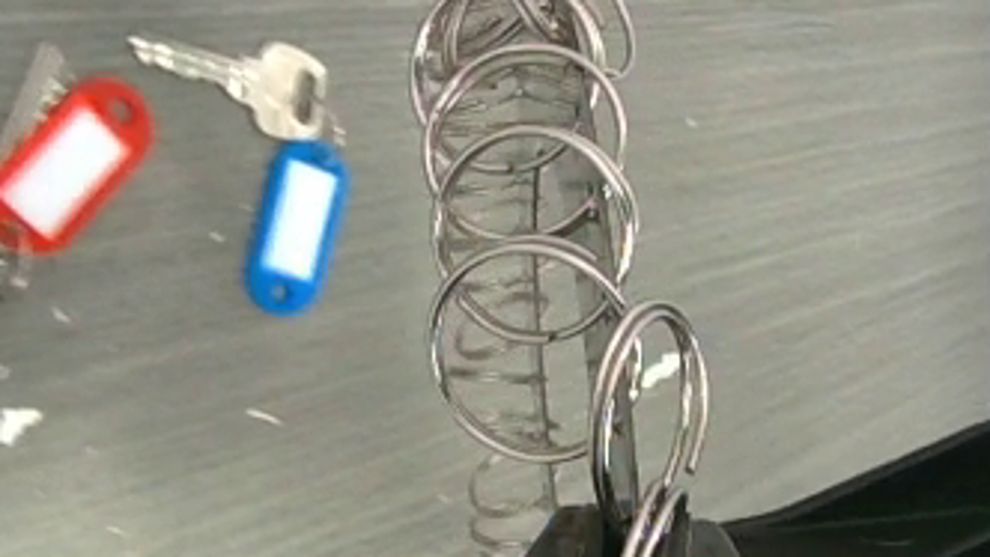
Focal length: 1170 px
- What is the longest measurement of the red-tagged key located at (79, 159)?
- It comes to about 4.8 cm.
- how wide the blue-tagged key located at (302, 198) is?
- That'd be about 2.2 cm.
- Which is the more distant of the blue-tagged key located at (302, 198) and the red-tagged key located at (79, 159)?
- It would be the blue-tagged key.
